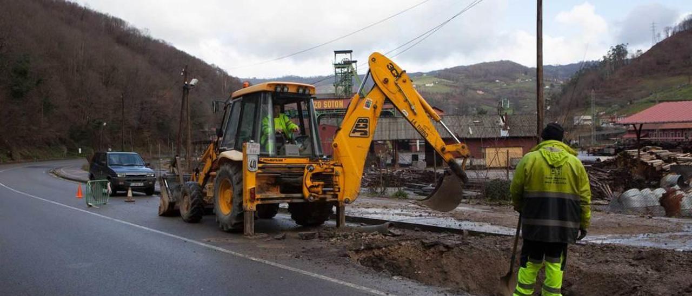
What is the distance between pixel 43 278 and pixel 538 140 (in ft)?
37.3

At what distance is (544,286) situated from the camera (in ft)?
15.6

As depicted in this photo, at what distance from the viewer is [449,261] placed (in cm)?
773

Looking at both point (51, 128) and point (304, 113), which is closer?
point (304, 113)

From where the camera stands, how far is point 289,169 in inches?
396

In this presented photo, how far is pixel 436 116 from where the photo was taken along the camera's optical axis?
30.6 ft

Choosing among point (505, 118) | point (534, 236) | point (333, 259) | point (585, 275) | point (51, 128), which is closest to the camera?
point (534, 236)

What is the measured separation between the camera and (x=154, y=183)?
21484 mm

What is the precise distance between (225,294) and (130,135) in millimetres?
77692

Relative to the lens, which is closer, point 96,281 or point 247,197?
point 96,281

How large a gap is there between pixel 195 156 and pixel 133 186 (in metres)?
25.2

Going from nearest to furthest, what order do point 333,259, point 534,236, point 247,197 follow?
point 534,236
point 333,259
point 247,197

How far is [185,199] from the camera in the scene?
39.9 feet

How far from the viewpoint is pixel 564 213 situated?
15.0ft

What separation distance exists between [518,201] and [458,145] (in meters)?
4.13

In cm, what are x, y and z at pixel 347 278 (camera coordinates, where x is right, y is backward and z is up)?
(2, -672, -163)

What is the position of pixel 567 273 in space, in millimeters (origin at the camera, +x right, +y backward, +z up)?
(2778, -6789, -1567)

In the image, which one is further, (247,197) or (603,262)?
(247,197)

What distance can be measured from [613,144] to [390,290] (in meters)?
56.7

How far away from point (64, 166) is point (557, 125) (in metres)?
53.6

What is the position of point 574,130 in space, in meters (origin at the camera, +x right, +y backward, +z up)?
(8.36, -19.86, 0.64)

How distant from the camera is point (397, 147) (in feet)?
152

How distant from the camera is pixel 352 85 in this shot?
57.4 m
